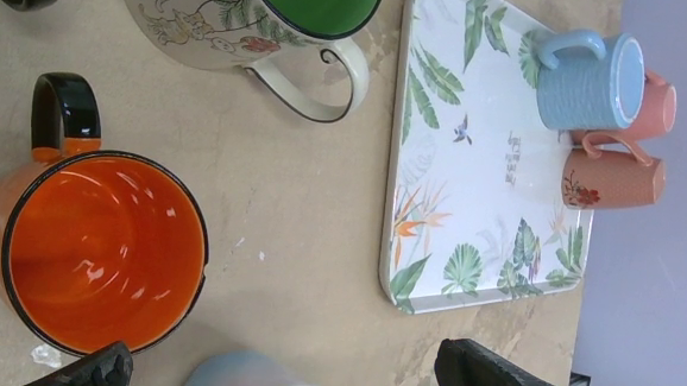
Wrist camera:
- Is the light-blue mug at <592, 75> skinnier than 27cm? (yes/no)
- Yes
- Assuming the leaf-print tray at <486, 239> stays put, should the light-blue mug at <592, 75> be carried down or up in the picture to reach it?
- Down
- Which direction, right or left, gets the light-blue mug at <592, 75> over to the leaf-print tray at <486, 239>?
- Left
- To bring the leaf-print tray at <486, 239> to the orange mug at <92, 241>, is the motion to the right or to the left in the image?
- Left
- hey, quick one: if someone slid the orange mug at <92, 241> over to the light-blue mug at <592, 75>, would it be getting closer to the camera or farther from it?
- Farther
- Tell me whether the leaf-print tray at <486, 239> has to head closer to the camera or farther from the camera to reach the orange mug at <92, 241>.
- Closer
